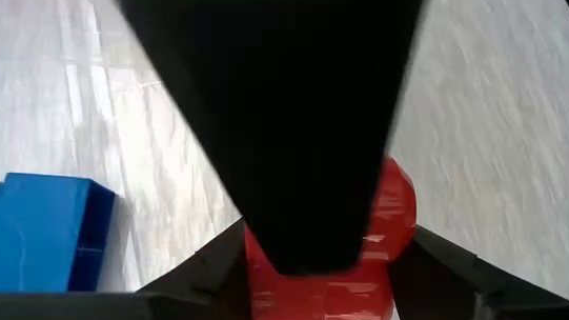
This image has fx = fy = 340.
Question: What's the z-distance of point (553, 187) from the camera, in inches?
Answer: 8.3 in.

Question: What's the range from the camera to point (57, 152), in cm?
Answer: 18.5 cm.

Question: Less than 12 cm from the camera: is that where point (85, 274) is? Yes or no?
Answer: No

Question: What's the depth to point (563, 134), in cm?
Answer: The camera is 22.5 cm from point (563, 134).

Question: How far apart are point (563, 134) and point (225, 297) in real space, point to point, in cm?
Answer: About 25.5 cm, straight-line.

